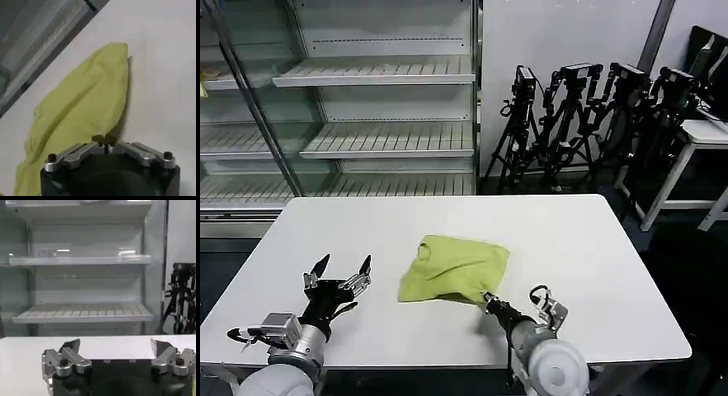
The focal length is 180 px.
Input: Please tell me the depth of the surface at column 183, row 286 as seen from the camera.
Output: 121.3 cm
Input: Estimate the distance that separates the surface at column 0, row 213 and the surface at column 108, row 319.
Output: 91.0 cm
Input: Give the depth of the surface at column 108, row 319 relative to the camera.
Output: 111.3 cm
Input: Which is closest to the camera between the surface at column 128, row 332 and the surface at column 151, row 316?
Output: the surface at column 151, row 316
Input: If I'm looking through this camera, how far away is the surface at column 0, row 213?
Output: 107.2 cm
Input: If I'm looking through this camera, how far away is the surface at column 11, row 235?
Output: 118.3 cm
